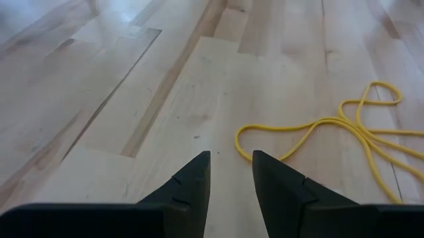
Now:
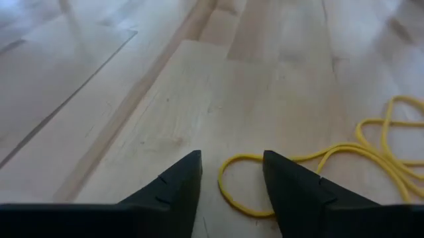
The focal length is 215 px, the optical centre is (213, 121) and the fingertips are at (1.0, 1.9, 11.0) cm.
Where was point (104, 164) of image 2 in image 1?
[153, 130]
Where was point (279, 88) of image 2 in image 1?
[280, 76]
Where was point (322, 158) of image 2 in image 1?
[309, 128]
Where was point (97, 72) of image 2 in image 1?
[136, 64]
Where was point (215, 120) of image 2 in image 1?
[230, 101]
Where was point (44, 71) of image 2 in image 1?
[93, 64]
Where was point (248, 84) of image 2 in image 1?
[255, 73]
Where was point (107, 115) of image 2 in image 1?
[149, 98]
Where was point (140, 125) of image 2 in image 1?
[174, 105]
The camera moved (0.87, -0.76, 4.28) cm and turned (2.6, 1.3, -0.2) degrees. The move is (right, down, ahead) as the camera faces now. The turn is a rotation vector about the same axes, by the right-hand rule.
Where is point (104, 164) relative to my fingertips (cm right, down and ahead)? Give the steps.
Match in image 1: (153, 130)
Lens distortion: small
Without the rotation = (153, 130) rotated by (-2.6, -1.3, 0.2) degrees = (147, 140)
Disparity in x = 147 − 104 = 43 px
Pixels from centre = 147 − 213 = -66 px
Depth = (focal length × move right − pixels from centre × move ahead) ÷ disparity = (215 × 0.87 − (-66) × 4.28) ÷ 43 = (187.05 − (-282.48)) ÷ 43 = 469.53 ÷ 43 = 10.9 cm
Right of the camera = (x − centre x) × depth ÷ focal length = (104 − 213) × 10.9 ÷ 215 = -5.5 cm
Down from the camera = (y − centre y) × depth ÷ focal length = (164 − 121) × 10.9 ÷ 215 = 2.2 cm
Offset = (right, down, depth) − fingertips = (-5.5, 2.2, 10.9) − (1.0, 1.9, 11.0) = (-6.5, 0.3, -0.1) cm
Between the fingers? no
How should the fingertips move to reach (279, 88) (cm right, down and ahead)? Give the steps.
Match in image 1: (280, 76)
Lens distortion: small
Without the rotation = (280, 76) rotated by (-2.6, -1.3, 0.2) degrees = (274, 87)
Disparity in x = 274 − 279 = -5 px, too small to triangulate
Estimated depth ≈ 15.5 cm
Right of the camera = (x − centre x) × depth ÷ focal length = (279 − 213) × 15.5 ÷ 215 = 4.8 cm
Down from the camera = (y − centre y) × depth ÷ focal length = (88 − 121) × 15.5 ÷ 215 = -2.4 cm
Offset = (right, down, depth) − fingertips = (4.8, -2.4, 15.5) − (1.0, 1.9, 11.0) = (3.8, -4.3, 4.5) cm
Between the fingers? no
